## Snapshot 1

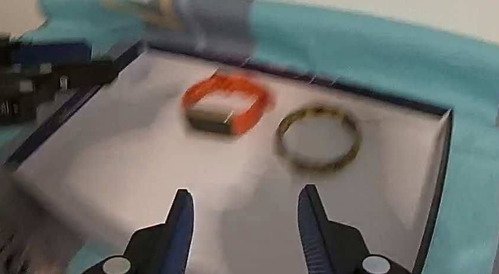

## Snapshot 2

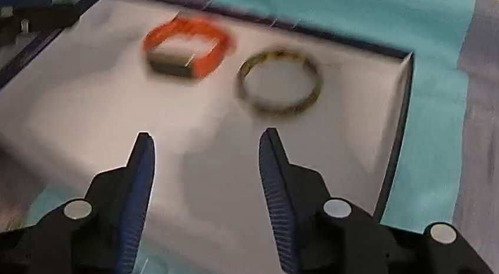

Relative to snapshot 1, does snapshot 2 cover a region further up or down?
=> down
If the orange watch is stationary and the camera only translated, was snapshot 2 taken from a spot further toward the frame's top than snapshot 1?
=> no
